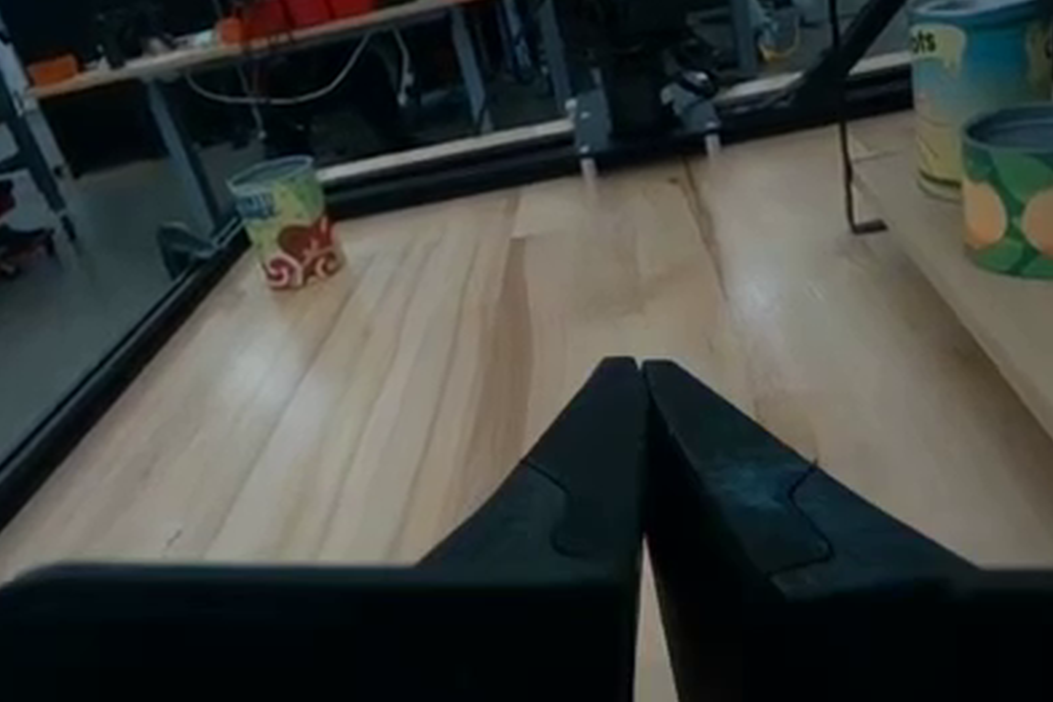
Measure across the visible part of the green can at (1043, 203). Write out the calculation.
Actual span ≈ 7.7 cm
Edges: (1043, 103), (1043, 277)
Span in the image = 277 - 103 = 174 px
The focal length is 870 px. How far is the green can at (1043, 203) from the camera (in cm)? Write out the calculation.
Distance = focal length * actual span / span in the image = 870 * 7.7 / 174 = 38.5 cm
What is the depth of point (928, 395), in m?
0.372
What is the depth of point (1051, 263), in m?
0.366
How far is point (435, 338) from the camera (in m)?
0.529
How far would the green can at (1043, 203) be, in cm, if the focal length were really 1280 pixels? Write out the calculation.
Distance = focal length * actual span / span in the image = 1280 * 7.7 / 174 = 56.6 cm
